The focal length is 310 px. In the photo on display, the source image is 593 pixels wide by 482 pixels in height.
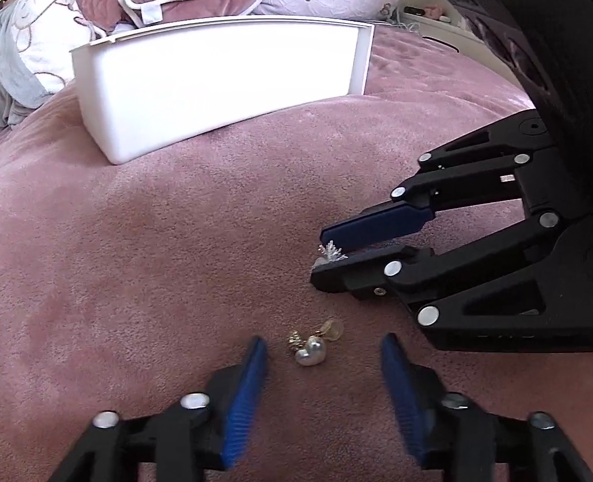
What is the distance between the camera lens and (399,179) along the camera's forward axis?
0.198 m

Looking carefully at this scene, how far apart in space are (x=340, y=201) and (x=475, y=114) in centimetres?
24.9

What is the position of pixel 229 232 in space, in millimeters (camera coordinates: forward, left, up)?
(163, 36, 5)

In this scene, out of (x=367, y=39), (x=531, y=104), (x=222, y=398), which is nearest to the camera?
(x=222, y=398)

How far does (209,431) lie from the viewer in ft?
0.215

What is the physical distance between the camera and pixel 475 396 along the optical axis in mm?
95

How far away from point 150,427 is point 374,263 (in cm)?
10.3

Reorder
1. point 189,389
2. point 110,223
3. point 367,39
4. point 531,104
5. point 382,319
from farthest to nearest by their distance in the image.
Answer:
point 531,104 → point 367,39 → point 110,223 → point 382,319 → point 189,389

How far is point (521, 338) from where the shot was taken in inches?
2.69

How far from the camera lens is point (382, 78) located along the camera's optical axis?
1.258ft

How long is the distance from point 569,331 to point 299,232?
13.3cm

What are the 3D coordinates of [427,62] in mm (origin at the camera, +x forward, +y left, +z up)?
(461, -229, 334)

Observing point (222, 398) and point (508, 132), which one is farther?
point (508, 132)

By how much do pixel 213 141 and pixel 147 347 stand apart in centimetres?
17.5

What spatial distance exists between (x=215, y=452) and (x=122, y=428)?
2.8cm

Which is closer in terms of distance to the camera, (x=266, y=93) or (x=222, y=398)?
(x=222, y=398)

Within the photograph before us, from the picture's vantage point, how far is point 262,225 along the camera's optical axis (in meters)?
0.168

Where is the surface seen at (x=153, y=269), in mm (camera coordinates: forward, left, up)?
(140, 70, -13)

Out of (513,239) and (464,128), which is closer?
(513,239)

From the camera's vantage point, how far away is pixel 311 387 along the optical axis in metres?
0.106

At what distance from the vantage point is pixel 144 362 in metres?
0.107

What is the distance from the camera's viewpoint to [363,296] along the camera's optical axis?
130 mm

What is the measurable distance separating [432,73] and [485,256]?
0.462 m
